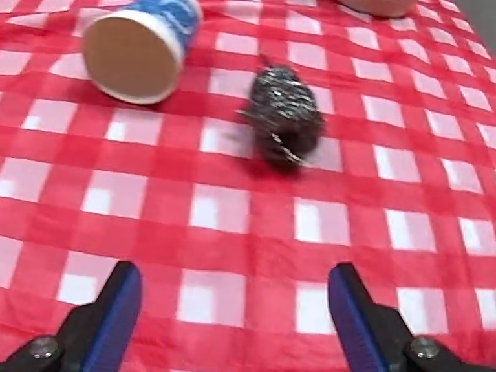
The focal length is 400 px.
> Rotate this picture by 180°. Which side is the steel scourer near (285, 111) on relative to the paper cup near (143, 52), right or left?
[A] left
[B] right
[A]
> To look directly at the paper cup near (143, 52), should a person facing the camera head-on turn left or right?
[A] left
[B] right
[B]
